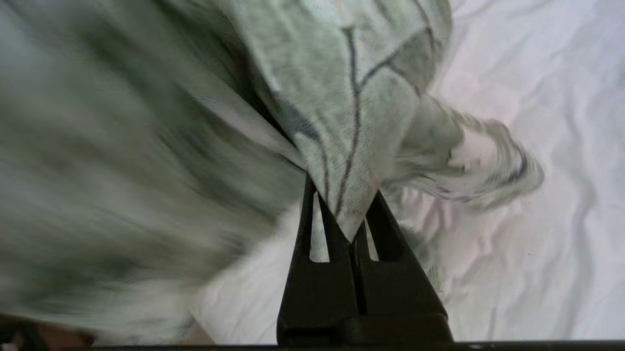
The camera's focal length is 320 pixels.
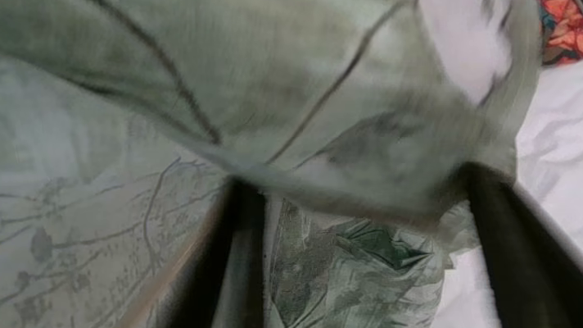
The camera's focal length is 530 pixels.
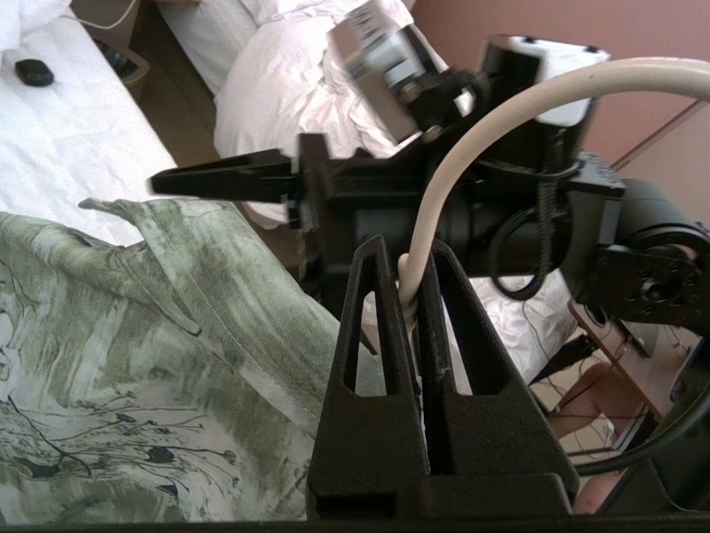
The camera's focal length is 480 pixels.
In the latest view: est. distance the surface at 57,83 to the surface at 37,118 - 120mm.
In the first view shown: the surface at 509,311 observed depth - 401mm.
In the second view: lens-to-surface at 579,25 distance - 750mm.
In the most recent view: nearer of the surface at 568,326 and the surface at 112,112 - The surface at 112,112.
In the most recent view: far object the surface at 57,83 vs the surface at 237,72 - The surface at 237,72.
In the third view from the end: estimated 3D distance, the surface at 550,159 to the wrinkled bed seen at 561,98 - 85mm.
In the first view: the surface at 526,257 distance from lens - 403mm.
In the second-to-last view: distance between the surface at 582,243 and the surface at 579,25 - 335mm.
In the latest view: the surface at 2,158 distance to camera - 847mm.
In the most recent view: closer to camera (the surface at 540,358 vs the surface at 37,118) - The surface at 37,118.
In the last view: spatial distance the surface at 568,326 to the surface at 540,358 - 154mm.
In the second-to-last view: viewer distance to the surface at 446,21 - 870mm.
